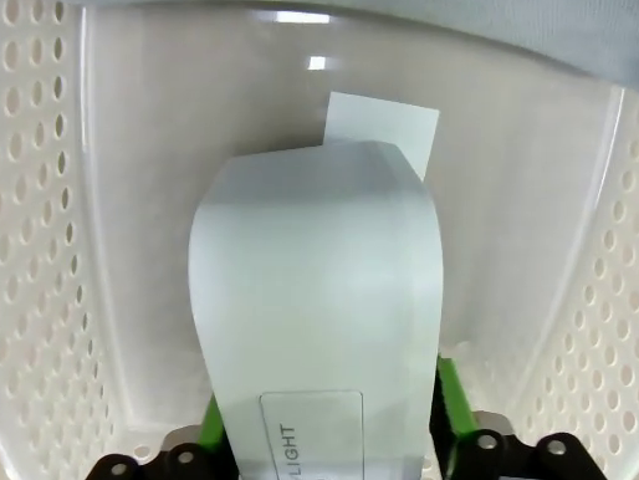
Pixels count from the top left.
Can you tell how far pixel (336, 423) is from the camera in cm? A rough figure will do. -> Approx. 10 centimeters.
What depth does the camera see pixel (336, 464) at in cm? A rough figure will do. -> Approx. 10 centimeters.
i need the depth for pixel (114, 384)
(in cm) A rough figure will do. -> Approx. 17 centimeters.
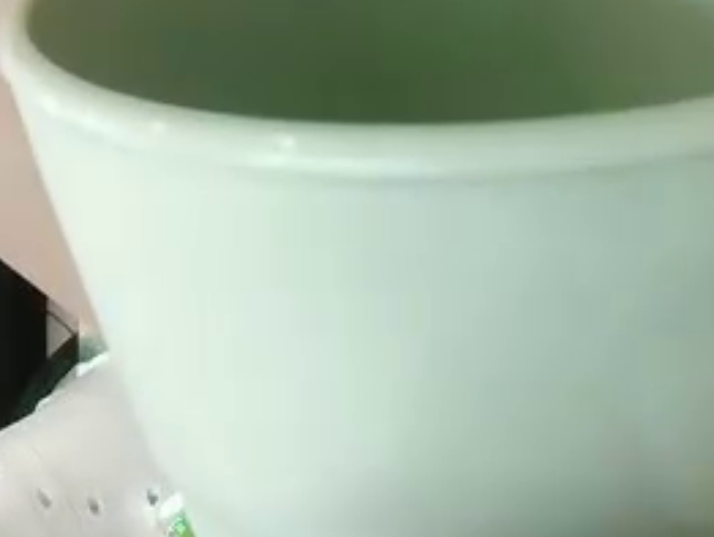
Can you tell how far pixel (674, 442) is from the camera in cm? A rough figure will do. -> Approx. 7 centimeters.
What depth does the camera see pixel (540, 513) at in cm? A rough figure will do. -> Approx. 8 centimeters.
i need the depth for pixel (426, 284)
(in cm) A rough figure will do. -> Approx. 6 centimeters.
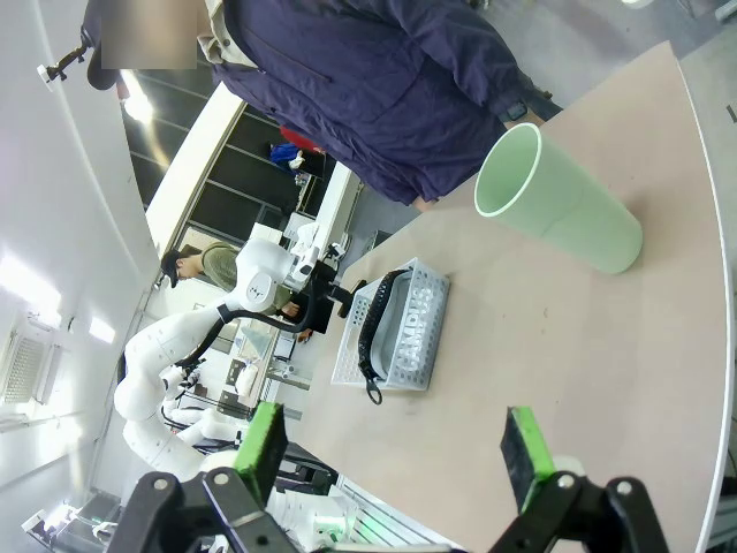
Can you tell how far pixel (714, 391) is from the camera in cm? A rough figure will do. -> Approx. 23 centimeters.
What depth does the camera see pixel (335, 240) at in cm? A rough figure will do. -> Approx. 213 centimeters.
i need the depth for pixel (548, 281)
(in cm) A rough figure will do. -> Approx. 46 centimeters.
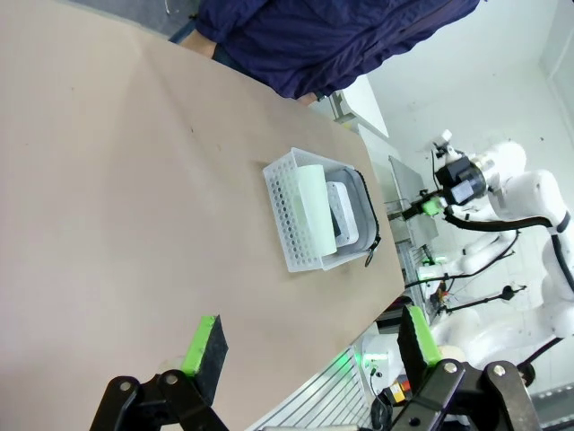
Can you tell how far pixel (535, 25) is from the camera in cm? A rough figure will do. -> Approx. 181 centimeters.
What depth does the camera see pixel (273, 268) at in cm? A rough figure will do. -> Approx. 53 centimeters.
i need the depth for pixel (162, 409)
(in cm) A rough figure will do. -> Approx. 9 centimeters.
